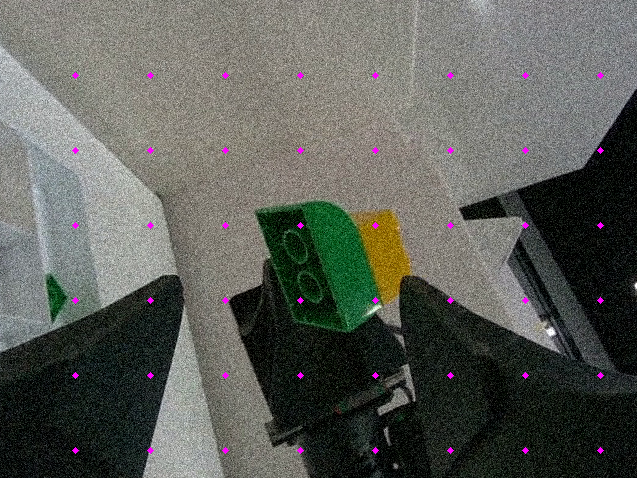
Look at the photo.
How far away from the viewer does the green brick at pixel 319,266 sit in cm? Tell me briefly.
Estimated at 16.4 cm.
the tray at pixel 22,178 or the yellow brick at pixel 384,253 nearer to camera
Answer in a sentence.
The yellow brick sits closer.
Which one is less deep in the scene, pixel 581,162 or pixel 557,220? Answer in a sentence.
Pretty sure it's pixel 581,162.
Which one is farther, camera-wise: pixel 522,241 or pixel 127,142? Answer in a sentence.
Pixel 522,241, it's more distant.
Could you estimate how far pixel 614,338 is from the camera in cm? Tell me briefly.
Depth: 331.9 cm.
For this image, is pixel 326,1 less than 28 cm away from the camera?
No
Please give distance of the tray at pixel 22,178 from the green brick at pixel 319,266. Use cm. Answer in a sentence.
It comes to 38.1 cm.
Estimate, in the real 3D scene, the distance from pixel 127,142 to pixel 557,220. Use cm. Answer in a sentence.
My estimate is 330.3 cm.
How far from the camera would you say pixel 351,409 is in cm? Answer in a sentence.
The camera is 25.9 cm from pixel 351,409.
